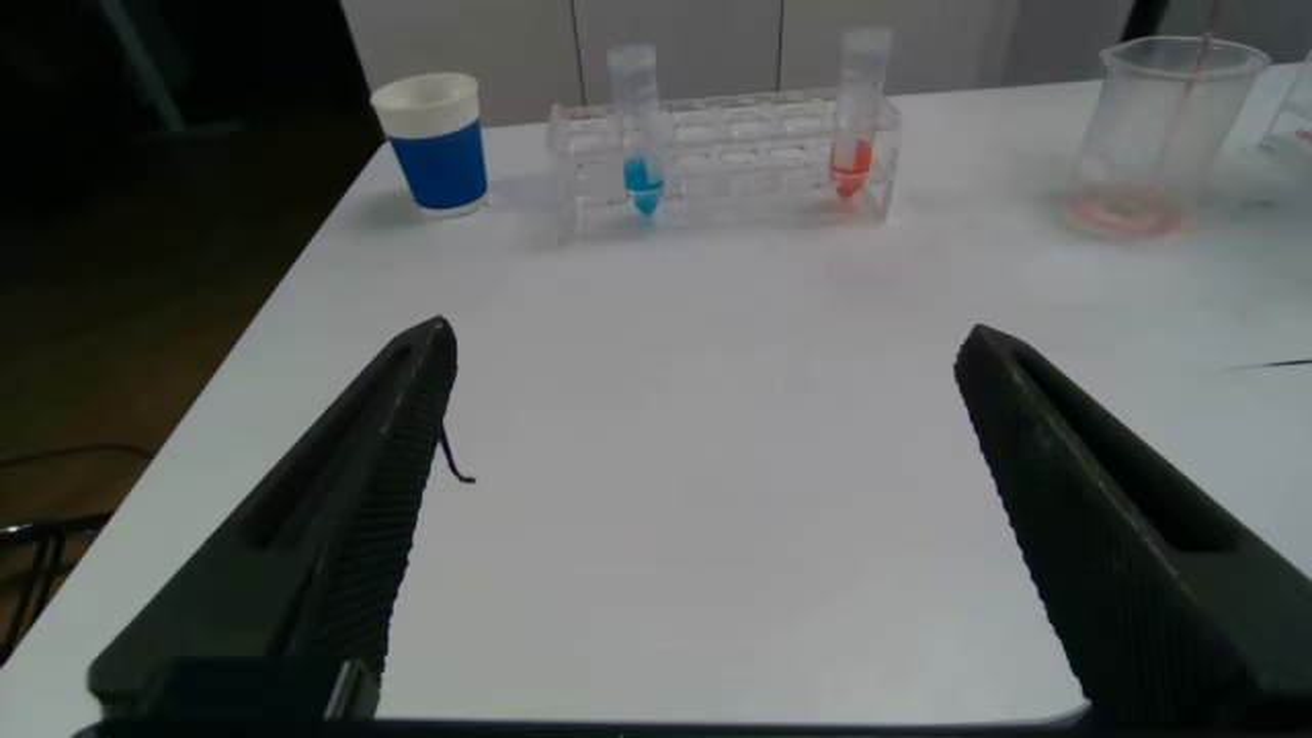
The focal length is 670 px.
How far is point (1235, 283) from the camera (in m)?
0.39
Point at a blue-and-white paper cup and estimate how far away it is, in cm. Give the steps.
Location: (439, 160)
Endpoints: (422, 77), (437, 215)
Size in the image = √((437 - 422)² + (215 - 77)²) = 139 px
Real size ≈ 10.7 cm
Depth = focal length × real size / size in the image = 670 × 10.7 / 139 = 51.6 cm
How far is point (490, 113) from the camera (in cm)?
131.2
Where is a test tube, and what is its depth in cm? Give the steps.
Location: (630, 60)
Endpoints: (630, 46), (644, 214)
Size in the image = √((644 - 630)² + (214 - 46)²) = 169 px
Real size ≈ 11.0 cm
Depth = focal length × real size / size in the image = 670 × 11.0 / 169 = 43.6 cm
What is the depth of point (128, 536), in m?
0.31
